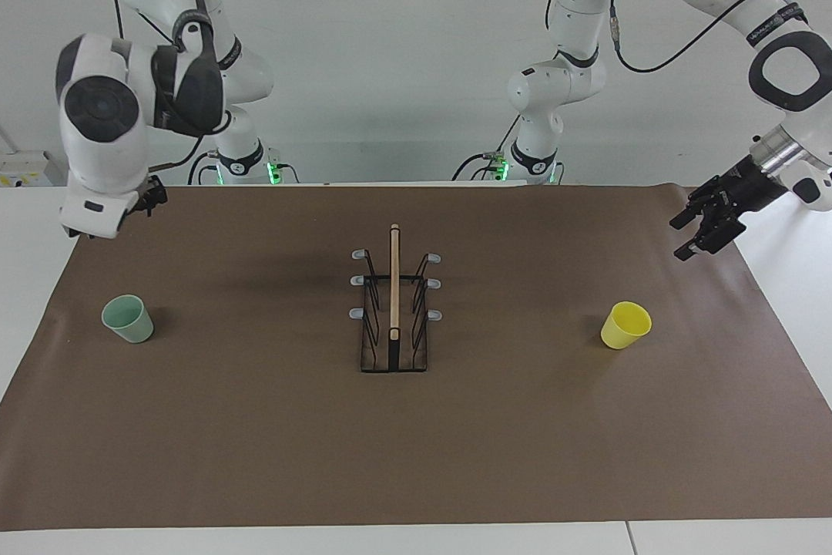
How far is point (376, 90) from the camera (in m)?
1.71
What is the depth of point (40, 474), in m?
0.82
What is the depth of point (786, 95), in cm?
62.5
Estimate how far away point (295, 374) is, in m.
0.94
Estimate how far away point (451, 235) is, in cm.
115.7
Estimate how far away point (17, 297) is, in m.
1.02
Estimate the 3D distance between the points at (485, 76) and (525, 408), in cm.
124.7
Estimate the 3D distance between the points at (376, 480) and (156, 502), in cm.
37.0
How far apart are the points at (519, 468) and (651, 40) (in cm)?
152.8
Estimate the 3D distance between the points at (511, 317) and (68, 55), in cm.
85.8
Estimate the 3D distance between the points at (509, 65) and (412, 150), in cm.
49.2
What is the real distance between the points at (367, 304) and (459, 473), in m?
0.39
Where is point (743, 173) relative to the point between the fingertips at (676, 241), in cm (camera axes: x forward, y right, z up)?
-11.8, 2.6, 8.9
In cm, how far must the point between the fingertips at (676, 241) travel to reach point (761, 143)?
19.0
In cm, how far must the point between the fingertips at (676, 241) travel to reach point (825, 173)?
20.9
